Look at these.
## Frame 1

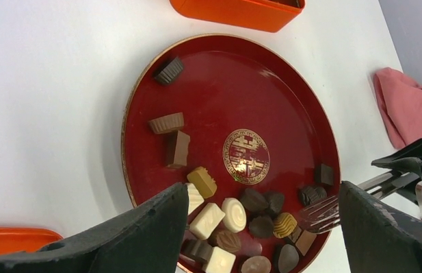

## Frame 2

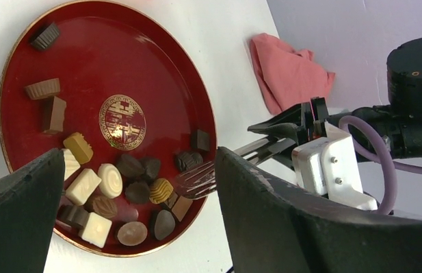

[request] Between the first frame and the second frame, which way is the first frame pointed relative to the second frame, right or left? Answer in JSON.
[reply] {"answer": "left"}
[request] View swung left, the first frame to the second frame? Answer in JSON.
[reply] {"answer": "no"}
